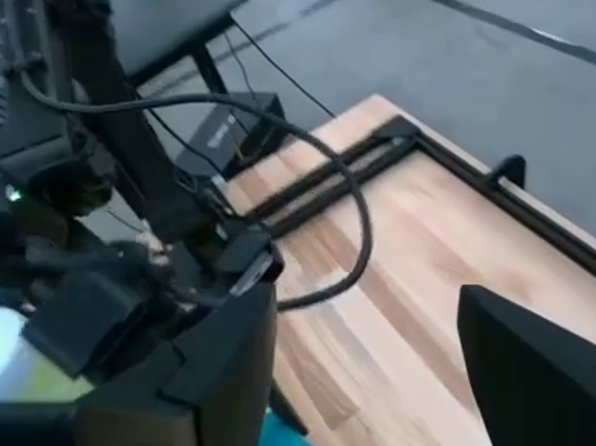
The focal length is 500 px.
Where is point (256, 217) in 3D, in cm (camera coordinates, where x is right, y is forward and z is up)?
(-6.4, 78.7, 0.9)

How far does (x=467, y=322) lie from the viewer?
0.100m

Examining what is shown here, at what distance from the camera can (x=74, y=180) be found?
333mm

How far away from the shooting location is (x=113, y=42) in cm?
51.1

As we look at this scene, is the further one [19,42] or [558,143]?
[558,143]

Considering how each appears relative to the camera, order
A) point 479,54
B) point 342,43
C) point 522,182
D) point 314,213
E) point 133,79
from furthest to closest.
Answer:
1. point 342,43
2. point 479,54
3. point 133,79
4. point 314,213
5. point 522,182

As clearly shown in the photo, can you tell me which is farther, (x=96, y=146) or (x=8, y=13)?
(x=8, y=13)

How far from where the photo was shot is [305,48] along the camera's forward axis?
2.845 m

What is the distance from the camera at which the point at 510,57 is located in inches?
90.36

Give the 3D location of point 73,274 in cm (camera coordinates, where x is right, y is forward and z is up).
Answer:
(-10.3, 23.3, -2.4)

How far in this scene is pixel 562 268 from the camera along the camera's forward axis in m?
0.601

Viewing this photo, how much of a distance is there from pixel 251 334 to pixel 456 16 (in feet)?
9.622

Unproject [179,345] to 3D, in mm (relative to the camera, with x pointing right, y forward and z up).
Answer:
(-17, 75, -18)

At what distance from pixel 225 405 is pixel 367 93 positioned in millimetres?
2453

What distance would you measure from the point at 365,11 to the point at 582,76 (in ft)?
4.415

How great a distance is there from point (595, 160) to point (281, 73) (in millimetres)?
1618

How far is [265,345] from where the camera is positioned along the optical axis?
9.3cm

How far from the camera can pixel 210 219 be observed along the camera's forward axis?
0.684 m

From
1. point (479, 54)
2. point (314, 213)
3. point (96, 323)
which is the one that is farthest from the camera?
point (479, 54)

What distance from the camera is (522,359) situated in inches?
3.01

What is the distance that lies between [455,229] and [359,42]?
2283mm

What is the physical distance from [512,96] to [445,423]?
1935 mm
